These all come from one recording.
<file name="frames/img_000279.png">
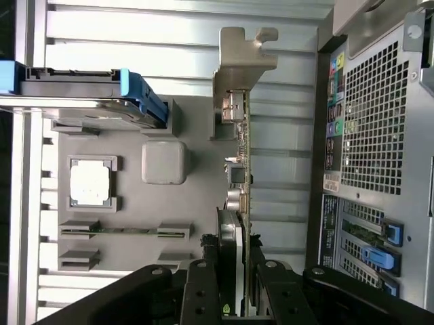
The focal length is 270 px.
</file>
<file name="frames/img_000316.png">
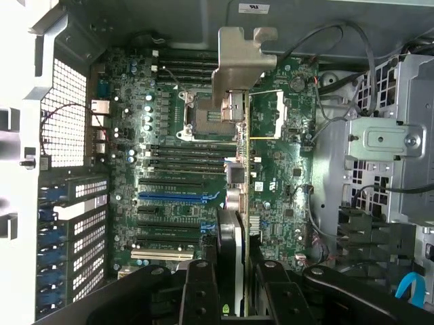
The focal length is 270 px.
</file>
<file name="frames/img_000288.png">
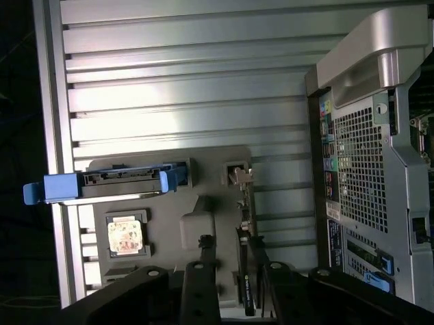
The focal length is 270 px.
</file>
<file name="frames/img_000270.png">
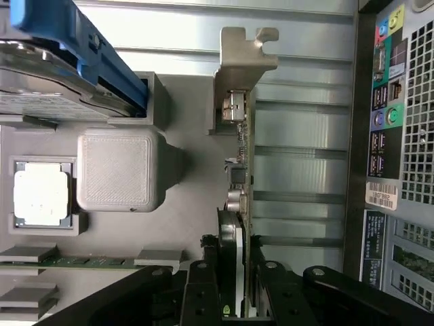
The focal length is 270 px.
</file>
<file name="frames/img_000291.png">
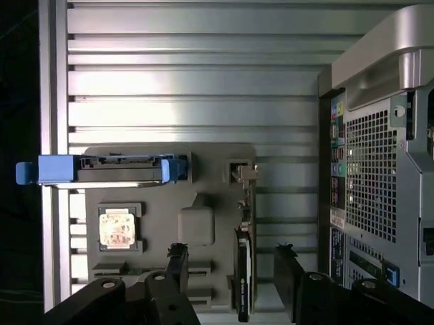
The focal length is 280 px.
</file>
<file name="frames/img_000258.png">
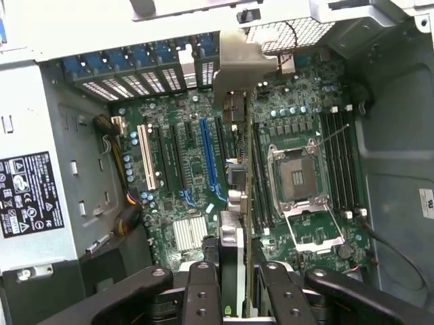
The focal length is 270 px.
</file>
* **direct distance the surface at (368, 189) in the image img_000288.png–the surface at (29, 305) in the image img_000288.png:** 1.523 meters.
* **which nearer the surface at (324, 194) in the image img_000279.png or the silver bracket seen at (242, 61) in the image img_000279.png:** The silver bracket seen at (242, 61) in the image img_000279.png.
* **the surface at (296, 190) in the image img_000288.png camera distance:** 0.367 meters.
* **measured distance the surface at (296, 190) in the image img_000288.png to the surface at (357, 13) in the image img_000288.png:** 0.251 meters.
